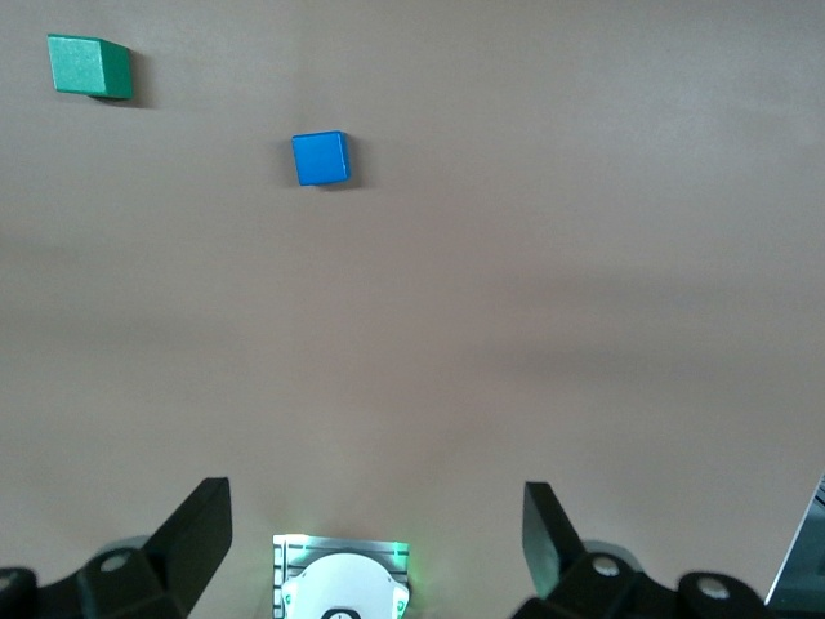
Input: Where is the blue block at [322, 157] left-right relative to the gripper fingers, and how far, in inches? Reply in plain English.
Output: About 3.1 in to the left, I think.
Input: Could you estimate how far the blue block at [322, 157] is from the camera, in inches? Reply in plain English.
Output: That's 19.9 in.
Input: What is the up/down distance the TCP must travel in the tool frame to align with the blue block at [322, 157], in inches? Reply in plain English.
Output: 6.9 in up.
